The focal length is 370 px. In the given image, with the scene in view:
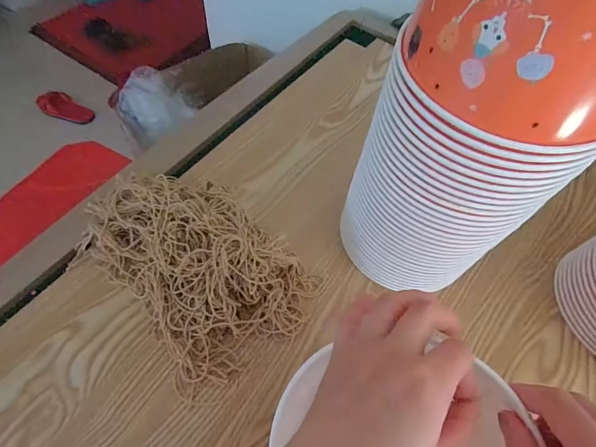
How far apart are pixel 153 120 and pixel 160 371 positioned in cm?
60.2

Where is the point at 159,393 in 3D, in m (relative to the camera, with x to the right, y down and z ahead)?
(-0.135, 0.166, 0.364)

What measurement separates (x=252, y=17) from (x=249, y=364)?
3.288 feet

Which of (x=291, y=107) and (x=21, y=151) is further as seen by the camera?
(x=21, y=151)

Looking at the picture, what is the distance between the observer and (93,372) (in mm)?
372

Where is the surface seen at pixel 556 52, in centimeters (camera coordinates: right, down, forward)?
(12.6, -8.3, 18.2)

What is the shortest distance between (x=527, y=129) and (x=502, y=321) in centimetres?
28.5

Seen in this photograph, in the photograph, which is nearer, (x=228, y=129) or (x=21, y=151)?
(x=228, y=129)

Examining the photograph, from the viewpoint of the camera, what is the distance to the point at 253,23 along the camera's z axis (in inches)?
42.21

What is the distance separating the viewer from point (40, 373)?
0.368 meters

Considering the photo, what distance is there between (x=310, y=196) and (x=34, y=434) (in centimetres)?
37.8

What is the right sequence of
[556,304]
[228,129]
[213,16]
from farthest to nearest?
[213,16] → [228,129] → [556,304]

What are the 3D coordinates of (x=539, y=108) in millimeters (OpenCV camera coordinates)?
(132, -63, 204)

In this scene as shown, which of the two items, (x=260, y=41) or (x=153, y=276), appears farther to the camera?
(x=260, y=41)

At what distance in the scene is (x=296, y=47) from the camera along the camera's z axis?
683 mm

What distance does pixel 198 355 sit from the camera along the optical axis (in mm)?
373

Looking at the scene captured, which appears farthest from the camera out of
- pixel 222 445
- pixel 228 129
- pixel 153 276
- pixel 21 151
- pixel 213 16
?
pixel 21 151

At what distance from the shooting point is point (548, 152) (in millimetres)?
227

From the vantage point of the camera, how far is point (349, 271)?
1.457ft

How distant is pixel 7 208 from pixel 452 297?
76.2 centimetres

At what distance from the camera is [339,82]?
24.06 inches

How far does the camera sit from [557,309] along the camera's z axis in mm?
427

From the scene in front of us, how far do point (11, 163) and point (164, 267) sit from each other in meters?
1.123
